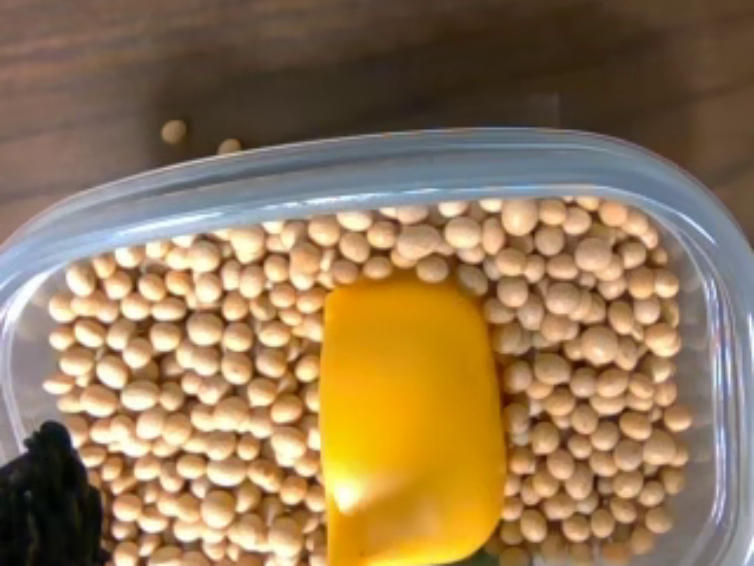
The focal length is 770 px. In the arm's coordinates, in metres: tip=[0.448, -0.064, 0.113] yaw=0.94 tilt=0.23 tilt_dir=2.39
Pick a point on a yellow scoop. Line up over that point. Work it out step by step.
Yellow scoop: pixel (413, 430)
Where the gripper would land: (437, 312)
Gap right in the picture ≈ -0.005 m
Gap up in the picture ≈ -0.021 m
Picture right, in the arm's axes = (cos(yaw), sin(yaw)) = (cos(0.94), sin(0.94)) = (0.590, 0.808)
Picture up, in the arm's axes = (-sin(yaw), cos(yaw)) = (-0.808, 0.590)
Move = gap right · picture right + gap up · picture up = -0.005 · (0.590, 0.808) + (-0.021) · (-0.808, 0.590) = (0.014, -0.016) m
Goal = tip + move = (0.448, -0.064) + (0.014, -0.016) = (0.462, -0.080) m
Distance to move = √(0.014² + (-0.016)²) = 0.021 m
Already lined up (within 0.02 m)? 0.021 ≥ 0.02, so no
